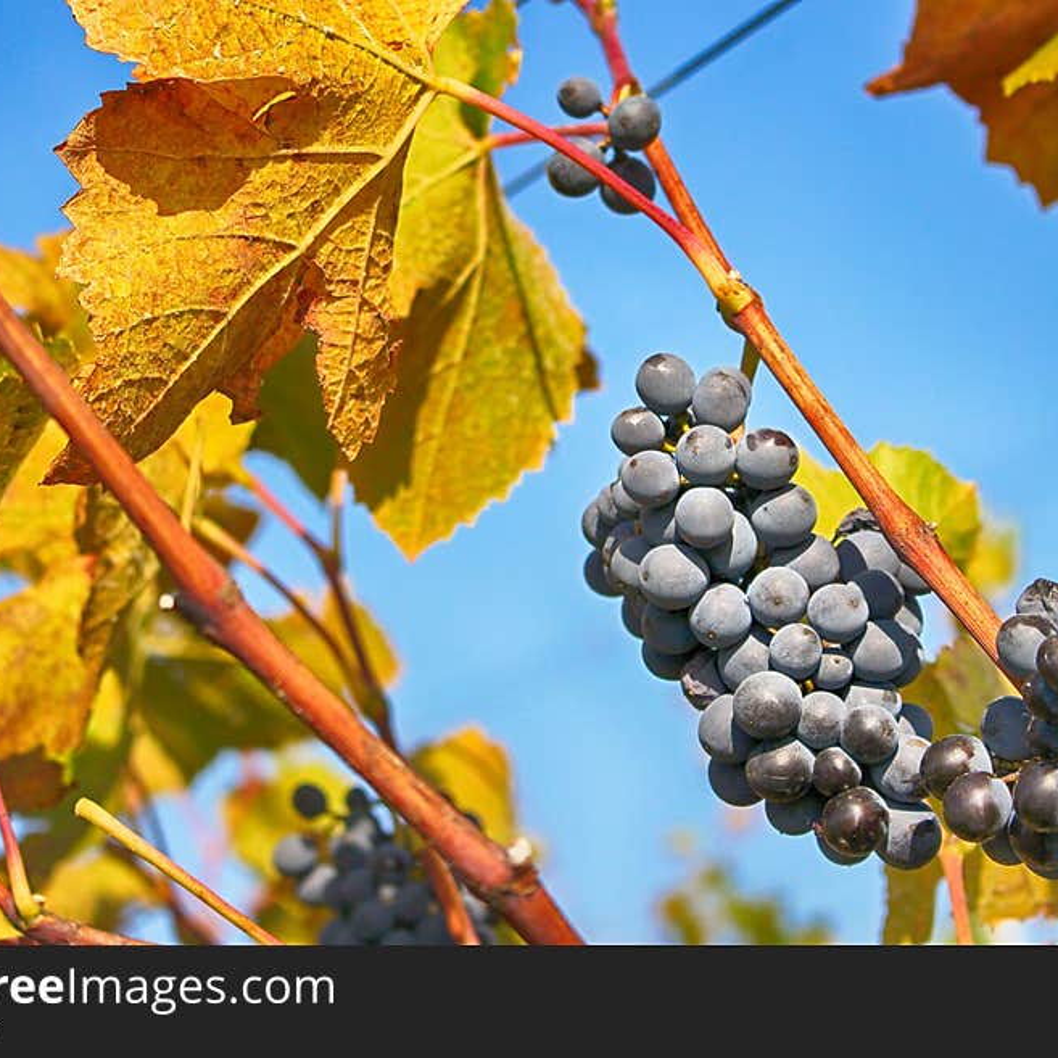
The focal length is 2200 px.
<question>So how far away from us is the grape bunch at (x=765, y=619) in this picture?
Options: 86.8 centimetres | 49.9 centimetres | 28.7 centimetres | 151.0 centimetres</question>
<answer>49.9 centimetres</answer>
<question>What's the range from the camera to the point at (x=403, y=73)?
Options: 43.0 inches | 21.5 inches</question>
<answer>21.5 inches</answer>
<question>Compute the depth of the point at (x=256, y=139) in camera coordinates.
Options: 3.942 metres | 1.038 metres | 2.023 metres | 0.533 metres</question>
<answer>0.533 metres</answer>
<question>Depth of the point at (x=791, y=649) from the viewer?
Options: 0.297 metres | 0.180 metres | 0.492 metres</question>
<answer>0.492 metres</answer>
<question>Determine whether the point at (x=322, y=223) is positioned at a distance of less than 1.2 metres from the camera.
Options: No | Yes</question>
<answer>Yes</answer>
